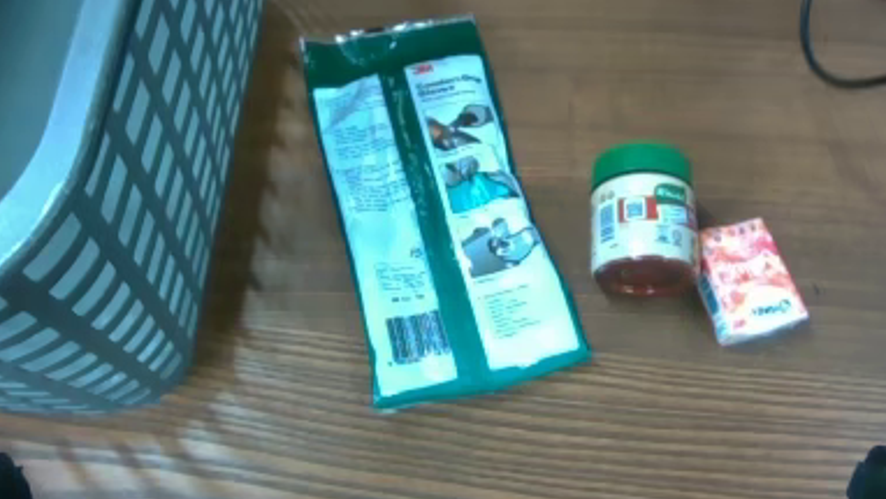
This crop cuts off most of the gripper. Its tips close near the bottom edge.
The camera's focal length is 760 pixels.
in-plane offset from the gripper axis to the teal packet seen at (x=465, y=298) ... 0.4 cm to the right, 18.2 cm down
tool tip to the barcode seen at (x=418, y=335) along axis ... 32.5 cm
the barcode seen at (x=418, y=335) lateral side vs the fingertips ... Left
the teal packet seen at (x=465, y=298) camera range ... 48.6 cm
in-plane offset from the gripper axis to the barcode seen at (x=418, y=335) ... 2.5 cm to the left, 19.6 cm down
